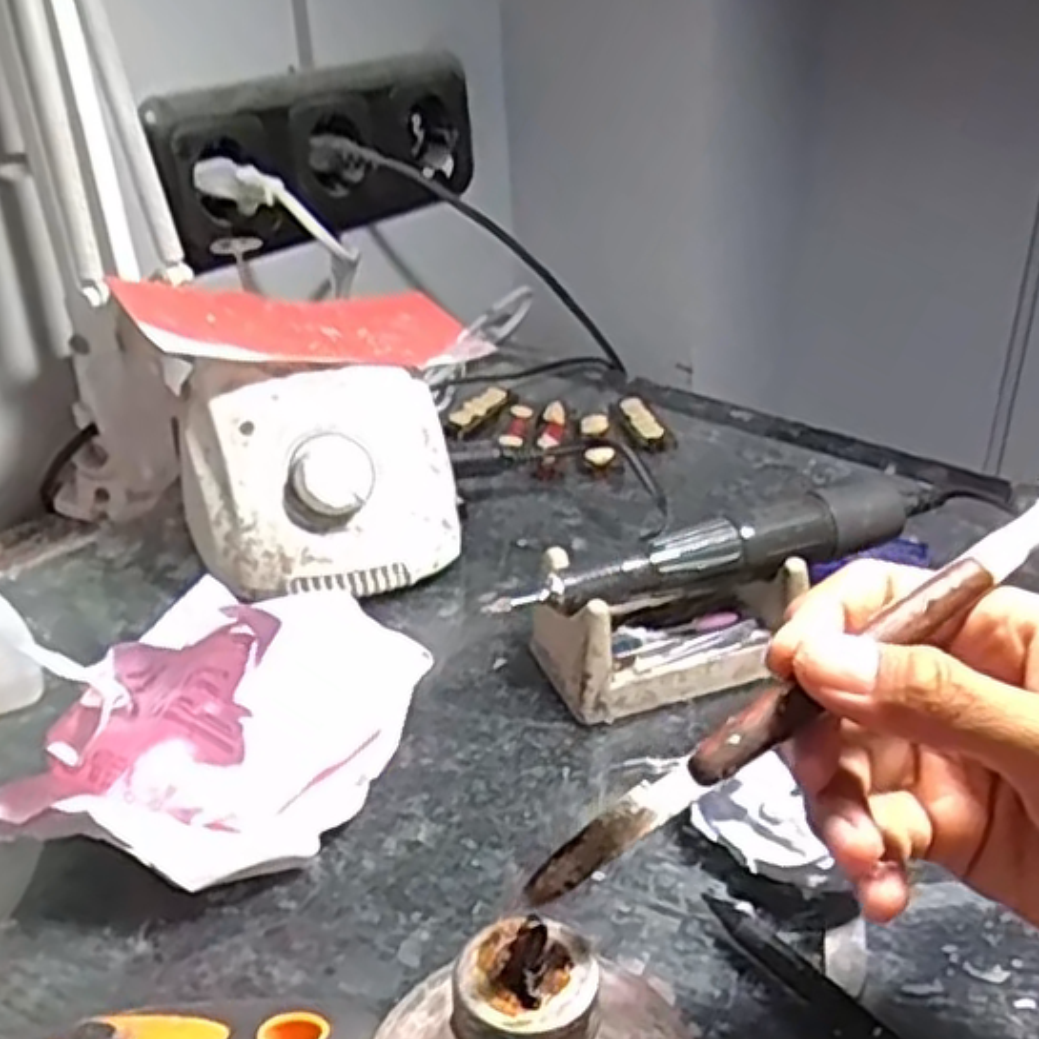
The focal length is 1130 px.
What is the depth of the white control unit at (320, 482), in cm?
47.1
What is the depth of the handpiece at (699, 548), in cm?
42.4
